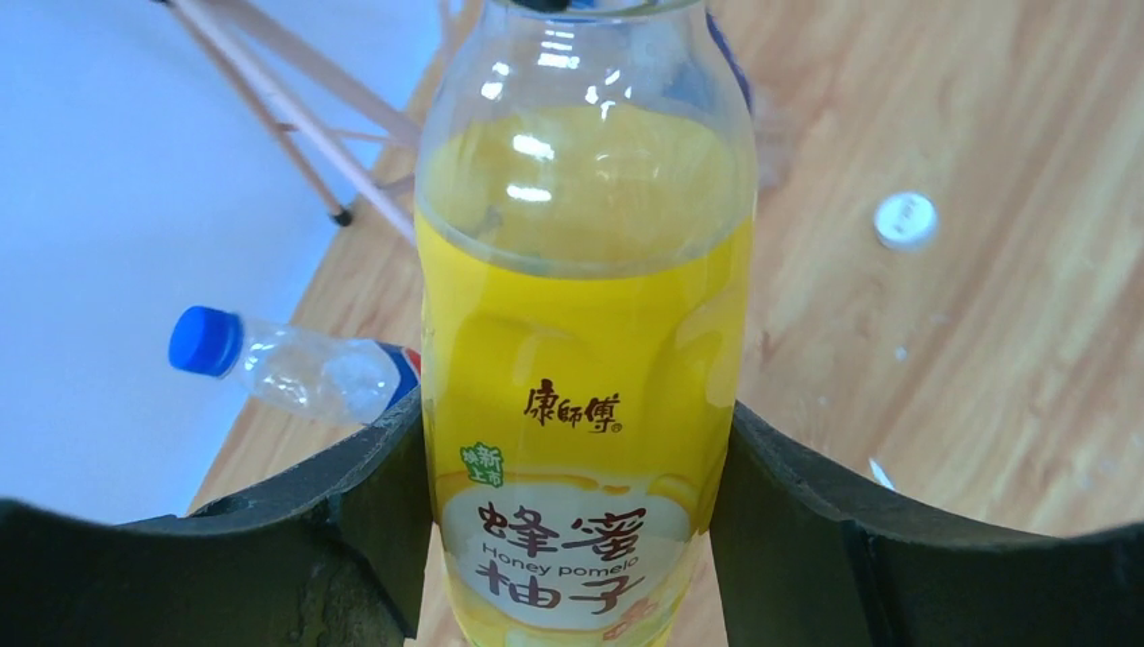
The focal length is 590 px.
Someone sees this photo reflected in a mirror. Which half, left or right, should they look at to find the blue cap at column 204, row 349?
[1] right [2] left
1

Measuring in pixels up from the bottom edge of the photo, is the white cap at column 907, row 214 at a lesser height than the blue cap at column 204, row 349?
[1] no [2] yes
1

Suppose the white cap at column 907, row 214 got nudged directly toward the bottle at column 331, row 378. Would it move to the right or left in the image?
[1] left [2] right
1

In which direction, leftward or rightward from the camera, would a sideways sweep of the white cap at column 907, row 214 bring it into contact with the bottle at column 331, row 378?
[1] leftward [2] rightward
1

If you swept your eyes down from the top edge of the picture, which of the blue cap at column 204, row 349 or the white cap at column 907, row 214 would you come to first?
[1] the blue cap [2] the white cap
2

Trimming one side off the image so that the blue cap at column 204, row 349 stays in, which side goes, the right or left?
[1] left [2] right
2

